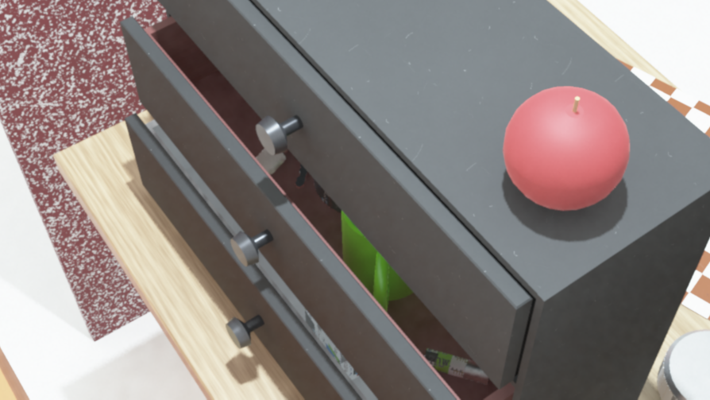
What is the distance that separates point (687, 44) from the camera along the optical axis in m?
2.107

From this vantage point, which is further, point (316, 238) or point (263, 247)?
point (263, 247)

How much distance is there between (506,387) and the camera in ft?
2.363

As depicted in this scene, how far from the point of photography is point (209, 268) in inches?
39.04

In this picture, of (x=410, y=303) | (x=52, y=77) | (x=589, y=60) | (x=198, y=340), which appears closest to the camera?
(x=589, y=60)

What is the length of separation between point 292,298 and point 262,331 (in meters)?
0.060

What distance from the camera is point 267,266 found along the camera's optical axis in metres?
1.005

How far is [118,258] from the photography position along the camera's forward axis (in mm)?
1037

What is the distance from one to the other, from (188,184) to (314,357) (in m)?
0.201

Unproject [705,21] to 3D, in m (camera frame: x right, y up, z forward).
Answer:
(0.690, 0.350, 2.142)

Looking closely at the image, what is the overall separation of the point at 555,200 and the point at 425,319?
0.262 metres

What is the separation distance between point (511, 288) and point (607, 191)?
76mm

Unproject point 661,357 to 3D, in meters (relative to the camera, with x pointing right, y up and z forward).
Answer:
(0.270, -0.138, 0.957)

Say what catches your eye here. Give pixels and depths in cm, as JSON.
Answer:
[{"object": "battery", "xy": [456, 366], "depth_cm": 80.4}]

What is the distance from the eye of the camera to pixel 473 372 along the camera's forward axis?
2.630ft

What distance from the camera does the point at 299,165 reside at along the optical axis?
93.4 centimetres

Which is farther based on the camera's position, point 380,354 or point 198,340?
point 198,340

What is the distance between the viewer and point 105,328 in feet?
5.652
